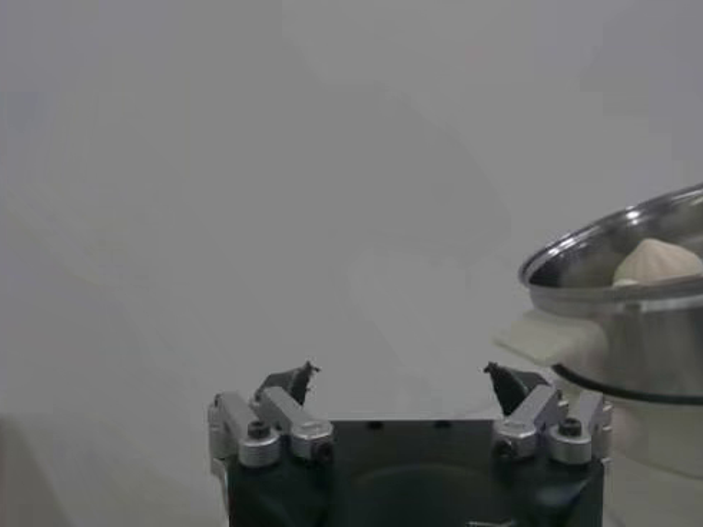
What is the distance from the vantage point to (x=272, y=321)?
1.996 ft

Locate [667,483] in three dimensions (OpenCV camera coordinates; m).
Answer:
(0.189, 0.131, 0.268)

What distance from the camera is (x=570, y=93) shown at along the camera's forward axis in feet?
1.814

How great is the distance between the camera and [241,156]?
57.6cm

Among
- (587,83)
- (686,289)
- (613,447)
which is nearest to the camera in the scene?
(686,289)

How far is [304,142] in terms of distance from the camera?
1.873ft

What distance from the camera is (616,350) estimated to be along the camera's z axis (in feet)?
0.880

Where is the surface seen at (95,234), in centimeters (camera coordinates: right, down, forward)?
(-31.5, -3.6, 59.5)

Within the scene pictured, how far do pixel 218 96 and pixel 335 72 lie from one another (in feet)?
0.465

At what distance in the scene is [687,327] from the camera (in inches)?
9.18

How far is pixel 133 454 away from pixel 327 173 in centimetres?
45.4

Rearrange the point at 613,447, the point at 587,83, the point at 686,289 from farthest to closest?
the point at 587,83
the point at 613,447
the point at 686,289

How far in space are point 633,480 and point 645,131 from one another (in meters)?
0.444

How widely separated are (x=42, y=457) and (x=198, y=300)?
12.16 inches

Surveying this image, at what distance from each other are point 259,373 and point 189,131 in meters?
0.312

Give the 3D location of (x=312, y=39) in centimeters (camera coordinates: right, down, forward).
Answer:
(-4.5, -26.1, 55.1)

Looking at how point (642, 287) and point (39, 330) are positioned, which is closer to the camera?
point (642, 287)

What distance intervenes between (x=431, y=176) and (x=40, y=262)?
496 mm

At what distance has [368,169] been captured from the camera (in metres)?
0.575

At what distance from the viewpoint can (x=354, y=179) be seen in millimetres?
577

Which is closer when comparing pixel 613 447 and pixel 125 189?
pixel 613 447

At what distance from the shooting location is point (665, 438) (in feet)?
0.849

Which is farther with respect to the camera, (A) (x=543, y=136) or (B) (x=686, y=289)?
(A) (x=543, y=136)
